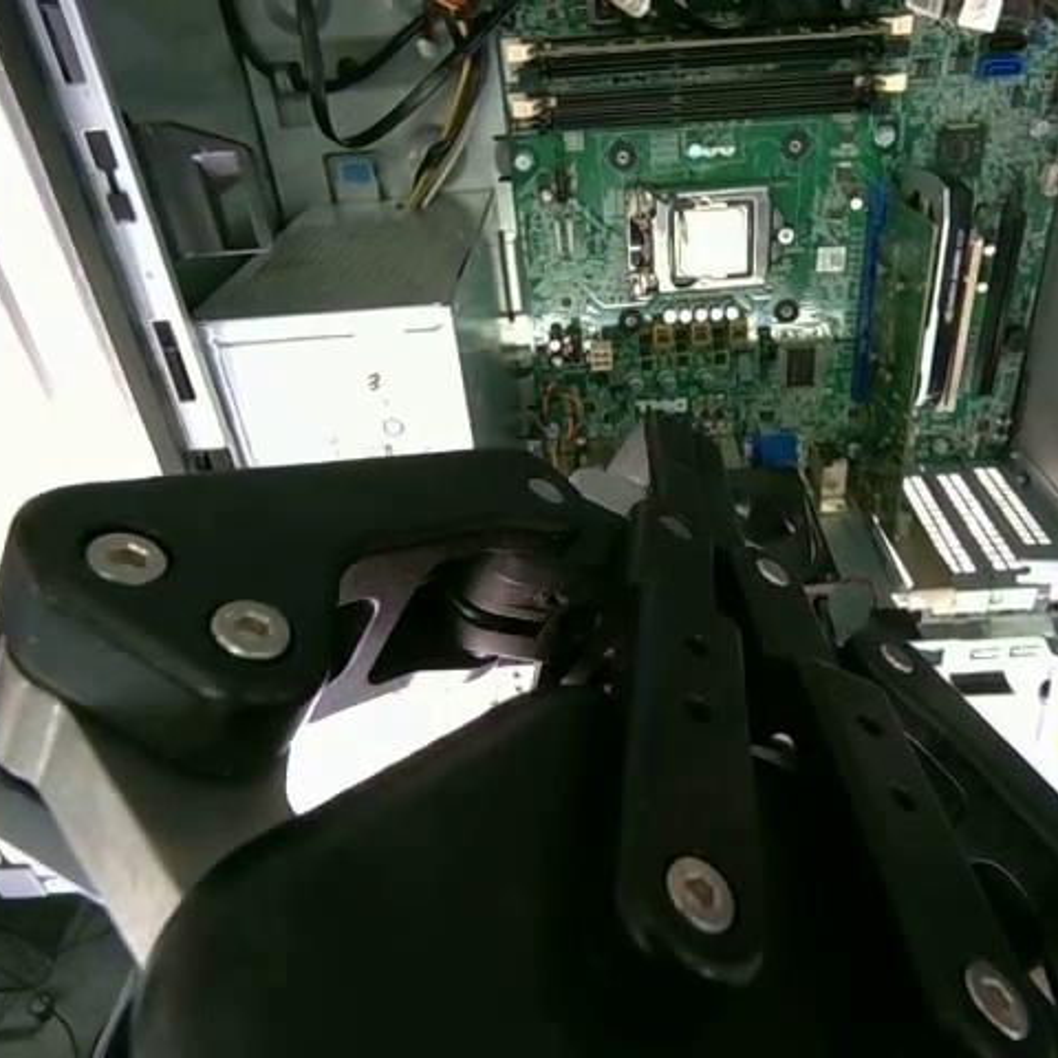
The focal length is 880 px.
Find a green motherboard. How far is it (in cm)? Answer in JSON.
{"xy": [783, 232], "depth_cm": 39.5}
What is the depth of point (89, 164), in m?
0.237
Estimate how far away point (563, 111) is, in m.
0.365
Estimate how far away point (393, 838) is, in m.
0.066
